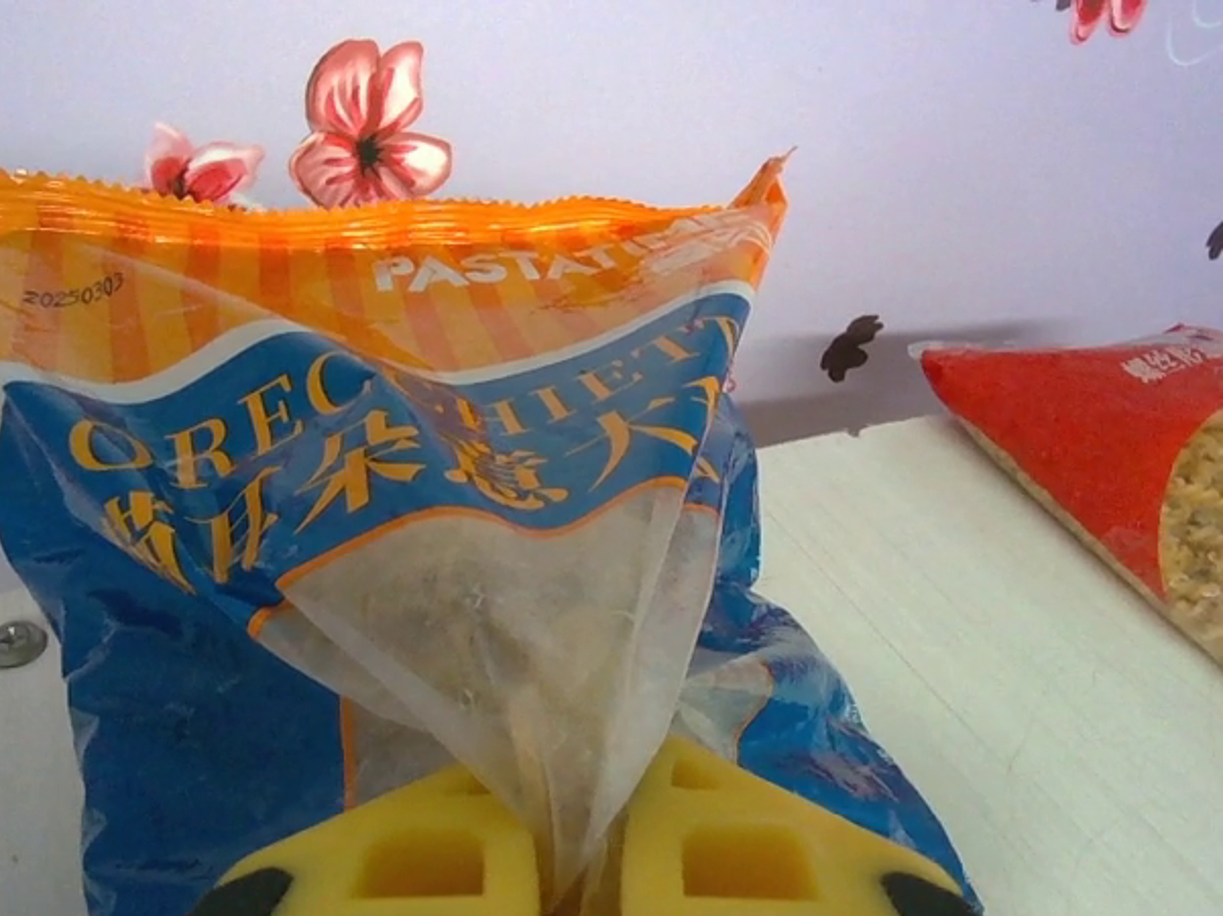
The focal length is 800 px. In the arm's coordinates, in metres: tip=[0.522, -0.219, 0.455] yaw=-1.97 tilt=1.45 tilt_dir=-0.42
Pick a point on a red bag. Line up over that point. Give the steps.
Red bag: at (1122, 448)
Spot straight below the gripper: below the picture
Gap right in the picture ~ 0.205 m
Gap up in the picture ~ 0.183 m
Picture right, in the arm's axes = (cos(yaw), sin(yaw)) = (cos(-1.97), sin(-1.97)) = (-0.389, -0.921)
Picture up, in the arm's axes = (-sin(yaw), cos(yaw)) = (0.921, -0.389)
Move = gap right * picture right + gap up * picture up = 0.205 * (-0.389, -0.921) + 0.183 * (0.921, -0.389) = (0.089, -0.260) m
Target = tip + move = (0.522, -0.219) + (0.089, -0.260) = (0.611, -0.479) m
Length of the move = sqrt(0.089**2 + (-0.260)**2) = 0.275 m
Lined up already (within 0.02 m)? 0.275 >= 0.02, so no
